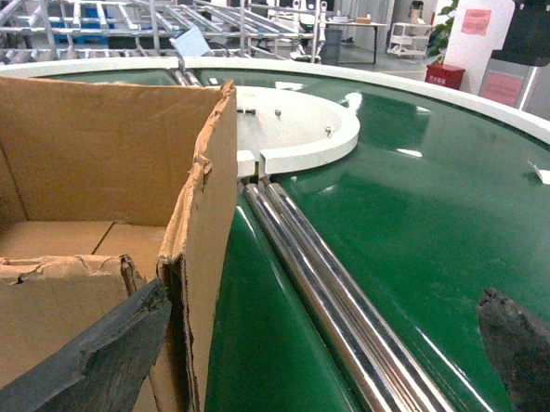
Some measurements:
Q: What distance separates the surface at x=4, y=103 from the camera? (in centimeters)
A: Somewhere near 42.8cm.
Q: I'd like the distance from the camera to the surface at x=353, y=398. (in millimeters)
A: 326mm.
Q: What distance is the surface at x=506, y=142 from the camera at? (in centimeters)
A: Roughly 97.1cm.
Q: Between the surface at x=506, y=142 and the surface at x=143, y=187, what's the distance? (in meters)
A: I'd say 0.939m.
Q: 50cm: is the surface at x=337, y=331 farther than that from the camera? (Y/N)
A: N
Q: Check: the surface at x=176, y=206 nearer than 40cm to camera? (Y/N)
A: Y
